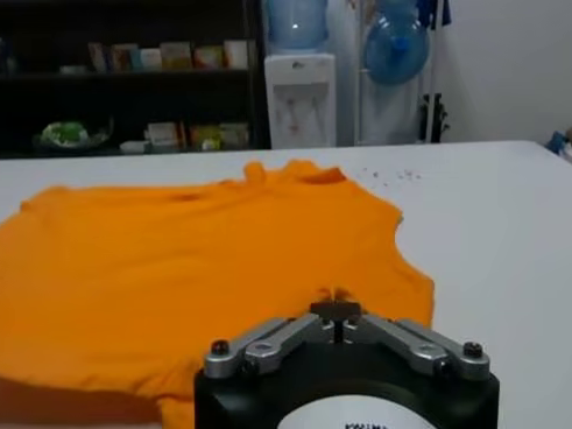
- Looking at this photo, what's the depth of the spot at pixel column 512, row 148 in inches? Number only.
= 27.4
- Let me know the depth of the spot at pixel column 306, row 98. Report lengths in inches. Number only.
= 64.6
- Can you estimate how far the spot at pixel column 150, row 343 is from the spot at pixel column 512, row 148 in inches? Number only.
= 27.3
